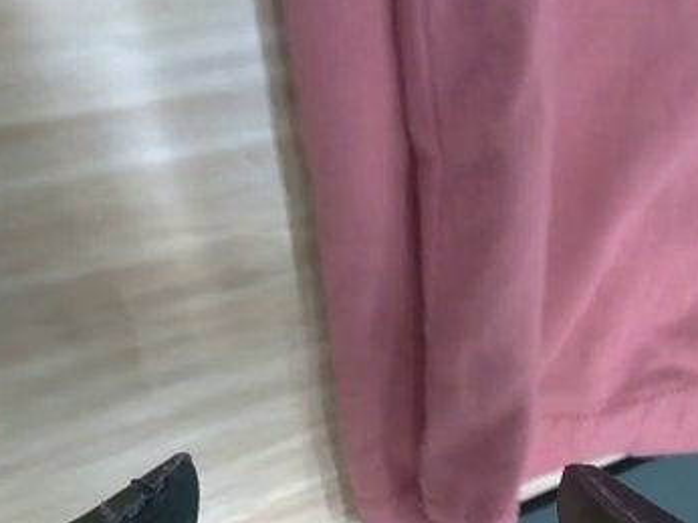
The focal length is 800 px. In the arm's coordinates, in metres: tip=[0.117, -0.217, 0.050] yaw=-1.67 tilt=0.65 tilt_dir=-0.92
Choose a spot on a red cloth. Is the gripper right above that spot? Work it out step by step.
Red cloth: pixel (582, 106)
Going straight down, the gripper lands at: (297, 393)
Error right in the image ≈ 0.070 m
Error up in the image ≈ 0.060 m
Image right, in the arm's axes = (cos(yaw), sin(yaw)) = (cos(-1.67), sin(-1.67)) = (-0.099, -0.995)
Image up, in the arm's axes = (-sin(yaw), cos(yaw)) = (0.995, -0.099)
Move = error right × image right + error up × image up = 0.070 × (-0.099, -0.995) + 0.060 × (0.995, -0.099) = (0.053, -0.076) m
Target = tip + move = (0.117, -0.217) + (0.053, -0.076) = (0.170, -0.293) m
Length of the move = √(0.053² + (-0.076)²) = 0.093 m
Lined up (within 0.02 m)? 0.093 ≥ 0.02, so no
